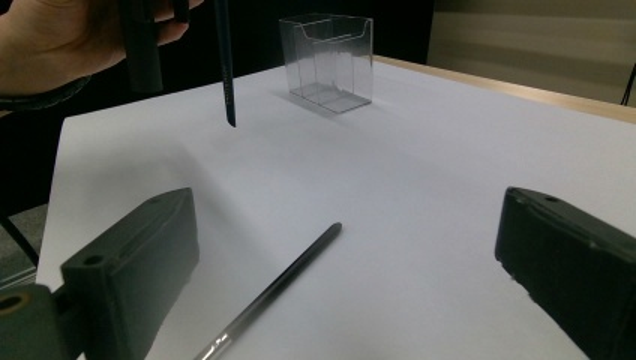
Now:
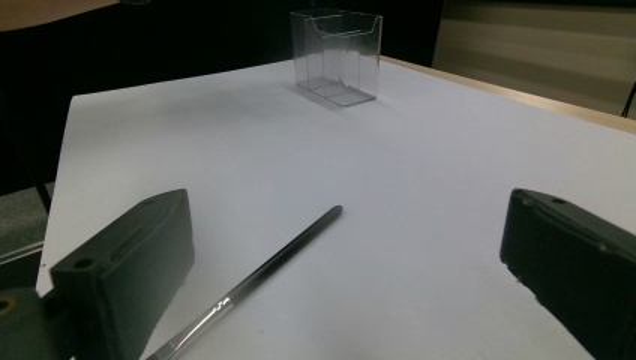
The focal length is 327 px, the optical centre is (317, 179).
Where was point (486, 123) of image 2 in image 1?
[486, 122]
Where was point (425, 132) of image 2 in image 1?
[423, 136]
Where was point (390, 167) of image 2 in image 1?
[390, 176]
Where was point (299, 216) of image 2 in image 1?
[297, 236]
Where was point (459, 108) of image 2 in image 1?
[457, 108]
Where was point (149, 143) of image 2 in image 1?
[142, 163]
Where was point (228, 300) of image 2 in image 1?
[227, 336]
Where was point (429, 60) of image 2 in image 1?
[424, 56]
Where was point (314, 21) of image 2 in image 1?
[303, 28]
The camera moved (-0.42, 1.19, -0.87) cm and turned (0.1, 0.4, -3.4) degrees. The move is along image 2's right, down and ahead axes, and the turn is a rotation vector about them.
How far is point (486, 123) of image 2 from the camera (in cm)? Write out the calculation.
In image 1: (486, 122)
Lens distortion: small
Corrected for the turn = (486, 122) rotated by (-0.1, -0.4, 3.4) degrees = (486, 133)
Disparity in y = 133 − 123 = 10 px
Pixels from centre = 133 − 179 = -46 px
Depth = (focal length × move down − pixels from centre × move ahead) ÷ disparity = (327 × 1.19 − (-46) × (-0.87)) ÷ 10 = (389.13 − 40.02) ÷ 10 = 349.11 ÷ 10 = 34.9 cm
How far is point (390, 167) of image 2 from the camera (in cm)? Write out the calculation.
In image 1: (390, 176)
Lens distortion: small
Corrected for the turn = (390, 176) rotated by (-0.1, -0.4, 3.4) degrees = (388, 181)
Disparity in y = 181 − 167 = 14 px
Pixels from centre = 181 − 179 = 2 px
Depth = (focal length × move down − pixels from centre × move ahead) ÷ disparity = (327 × 1.19 − 2 × (-0.87)) ÷ 14 = (389.13 − (-1.74)) ÷ 14 = 390.87 ÷ 14 = 27.9 cm
